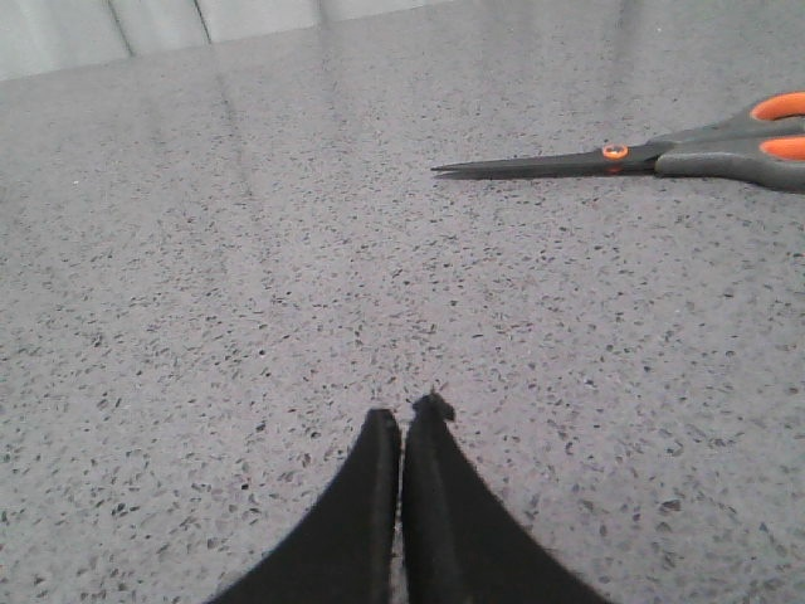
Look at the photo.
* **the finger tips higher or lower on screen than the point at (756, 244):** lower
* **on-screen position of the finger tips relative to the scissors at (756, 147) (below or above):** below
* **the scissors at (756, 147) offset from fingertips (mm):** 143 to the right, 33 up and 151 forward
